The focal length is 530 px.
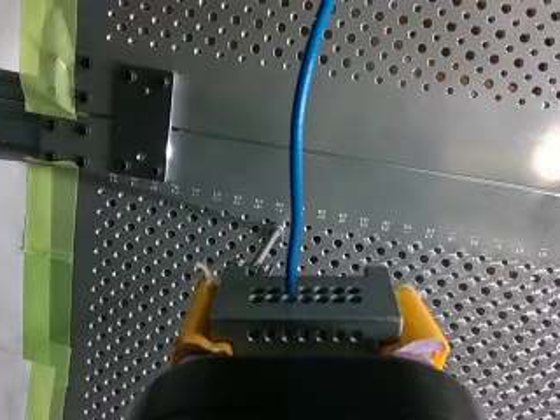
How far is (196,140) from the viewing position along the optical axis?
0.488m

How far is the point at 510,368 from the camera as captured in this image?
49.0cm

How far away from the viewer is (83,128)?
1.638 ft

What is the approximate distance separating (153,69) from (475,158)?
0.293 m

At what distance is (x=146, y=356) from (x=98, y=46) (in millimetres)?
302

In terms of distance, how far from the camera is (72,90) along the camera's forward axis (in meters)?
0.493

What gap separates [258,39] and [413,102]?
0.475ft

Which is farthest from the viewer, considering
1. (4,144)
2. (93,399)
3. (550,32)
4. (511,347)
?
(93,399)

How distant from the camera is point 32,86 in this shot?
493 millimetres

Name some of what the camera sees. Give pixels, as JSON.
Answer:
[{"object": "connector", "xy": [307, 307]}]

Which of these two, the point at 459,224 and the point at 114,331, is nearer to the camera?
the point at 459,224

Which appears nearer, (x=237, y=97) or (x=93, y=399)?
(x=237, y=97)

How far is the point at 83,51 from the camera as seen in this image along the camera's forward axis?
48.4 centimetres

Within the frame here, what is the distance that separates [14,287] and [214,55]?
31.1 centimetres

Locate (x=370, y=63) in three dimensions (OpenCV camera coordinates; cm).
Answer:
(7.7, -12.5, 45.4)

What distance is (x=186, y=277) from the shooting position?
0.518m

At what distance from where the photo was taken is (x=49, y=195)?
519 mm

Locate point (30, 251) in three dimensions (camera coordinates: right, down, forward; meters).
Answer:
(-0.248, 0.041, 0.534)
